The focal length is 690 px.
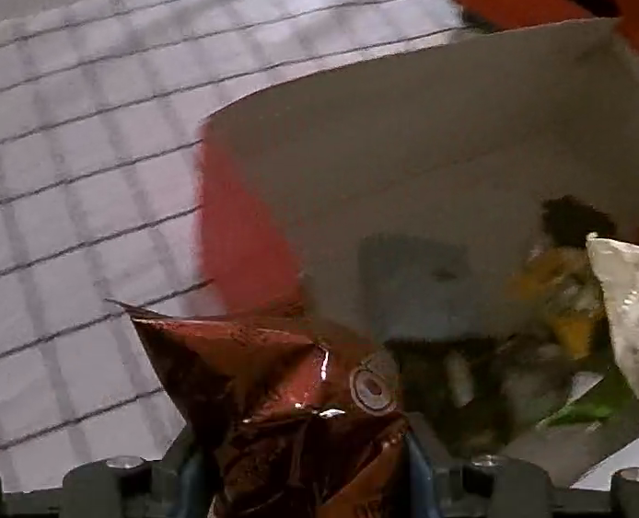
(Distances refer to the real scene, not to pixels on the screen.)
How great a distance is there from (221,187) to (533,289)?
17.0 centimetres

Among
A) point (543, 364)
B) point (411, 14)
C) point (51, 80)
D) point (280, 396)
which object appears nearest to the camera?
point (280, 396)

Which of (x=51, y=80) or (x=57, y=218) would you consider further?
(x=51, y=80)

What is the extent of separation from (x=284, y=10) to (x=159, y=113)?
141 millimetres

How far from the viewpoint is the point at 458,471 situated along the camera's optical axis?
10.5cm

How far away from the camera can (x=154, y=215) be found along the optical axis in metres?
0.384

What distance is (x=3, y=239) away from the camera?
0.359 m

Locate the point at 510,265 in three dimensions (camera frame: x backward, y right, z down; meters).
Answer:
(-0.400, 0.113, 0.004)

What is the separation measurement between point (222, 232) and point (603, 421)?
8.73 inches

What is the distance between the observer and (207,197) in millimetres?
310

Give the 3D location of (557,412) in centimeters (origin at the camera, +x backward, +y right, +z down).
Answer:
(-32.3, 11.8, 7.6)

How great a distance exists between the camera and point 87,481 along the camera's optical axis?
94 mm

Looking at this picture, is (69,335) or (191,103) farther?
(191,103)

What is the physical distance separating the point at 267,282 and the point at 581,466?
0.193m

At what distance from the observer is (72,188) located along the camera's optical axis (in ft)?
1.262

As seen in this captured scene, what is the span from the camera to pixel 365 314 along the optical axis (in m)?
0.364

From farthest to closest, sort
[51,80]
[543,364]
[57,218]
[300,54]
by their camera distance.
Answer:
[300,54] > [51,80] > [57,218] > [543,364]

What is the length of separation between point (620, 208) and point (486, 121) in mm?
113

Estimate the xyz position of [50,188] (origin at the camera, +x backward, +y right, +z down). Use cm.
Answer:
(-38.2, -15.8, -4.2)

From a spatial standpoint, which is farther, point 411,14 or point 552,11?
point 411,14

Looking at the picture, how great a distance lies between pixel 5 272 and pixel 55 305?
0.124 feet

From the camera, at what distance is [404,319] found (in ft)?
1.136

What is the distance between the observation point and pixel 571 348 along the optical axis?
1.077ft
